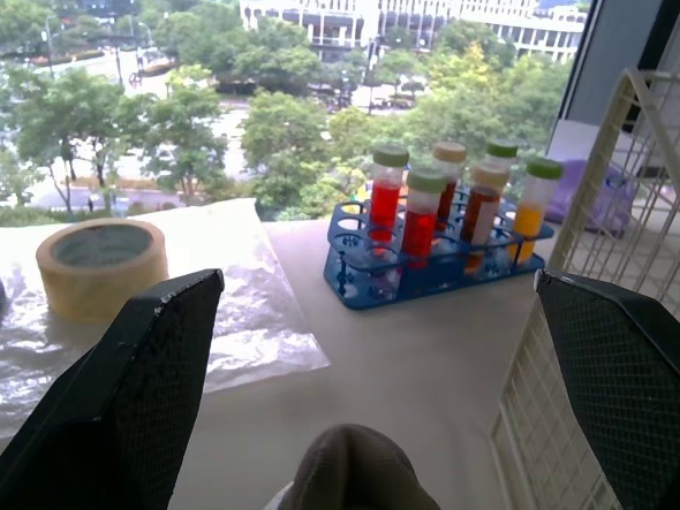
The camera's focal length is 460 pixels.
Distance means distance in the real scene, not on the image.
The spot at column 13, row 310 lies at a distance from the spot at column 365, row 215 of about 324 millimetres.
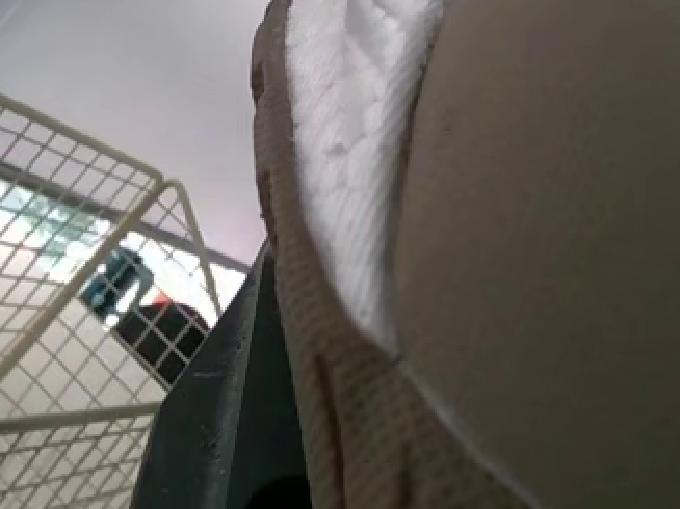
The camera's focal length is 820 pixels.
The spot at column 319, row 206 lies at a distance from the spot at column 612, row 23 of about 30 millimetres.
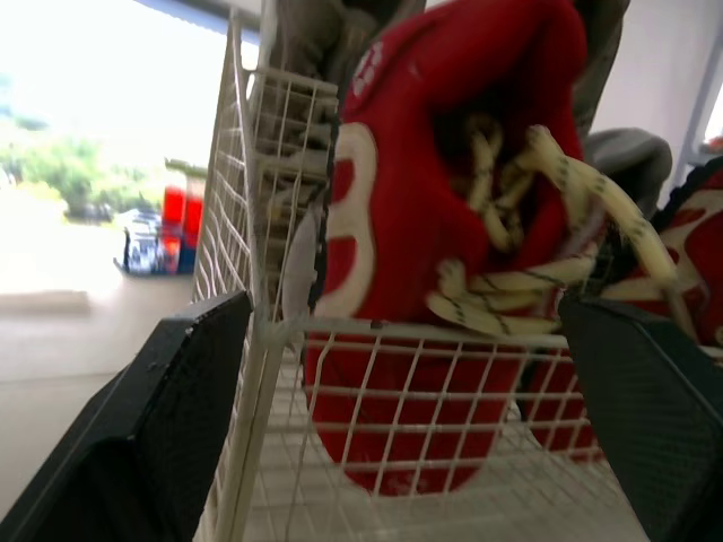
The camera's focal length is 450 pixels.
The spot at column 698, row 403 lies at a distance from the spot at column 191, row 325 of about 76 millimetres.
